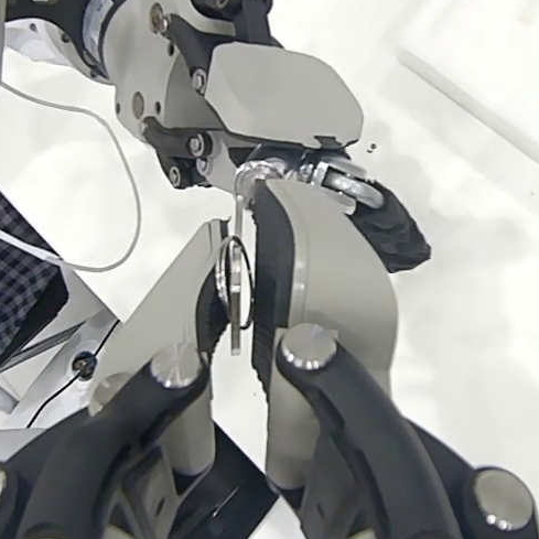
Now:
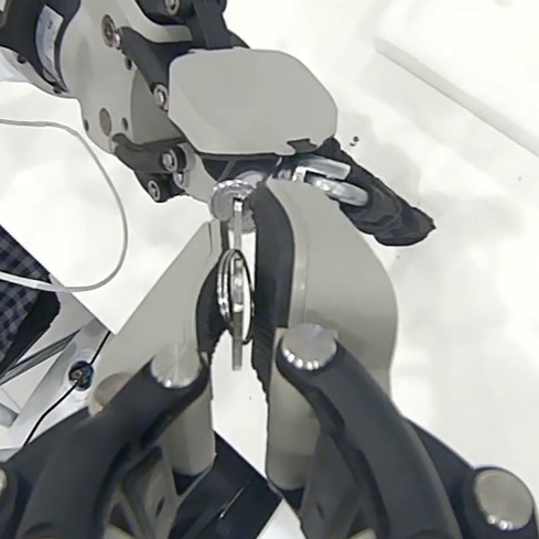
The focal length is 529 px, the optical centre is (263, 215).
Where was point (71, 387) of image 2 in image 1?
[73, 377]
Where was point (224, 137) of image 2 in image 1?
[256, 121]
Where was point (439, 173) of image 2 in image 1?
[452, 186]
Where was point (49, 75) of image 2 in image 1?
[89, 57]
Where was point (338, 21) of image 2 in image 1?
[363, 31]
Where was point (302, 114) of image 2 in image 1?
[331, 110]
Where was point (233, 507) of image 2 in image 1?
[225, 507]
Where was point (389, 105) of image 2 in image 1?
[408, 115]
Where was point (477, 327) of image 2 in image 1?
[483, 337]
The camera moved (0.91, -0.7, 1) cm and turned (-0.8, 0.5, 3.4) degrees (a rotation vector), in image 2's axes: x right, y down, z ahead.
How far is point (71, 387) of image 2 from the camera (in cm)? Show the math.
Same point in image 1: (73, 377)
Lens distortion: small
With the camera's turn undone = (73, 377) rotated by (0.8, -0.5, -3.4) degrees = (78, 381)
Shift in x = 78 - 71 = 7 px, too small to triangulate
Depth by eye ≈ 82.3 cm
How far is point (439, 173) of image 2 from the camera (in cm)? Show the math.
Same point in image 1: (452, 186)
Lens distortion: small
With the camera's turn undone = (452, 186) rotated by (0.8, -0.5, -3.4) degrees = (445, 168)
Shift in x = 445 - 439 = 6 px, too small to triangulate
Depth by eye ≈ 43.6 cm
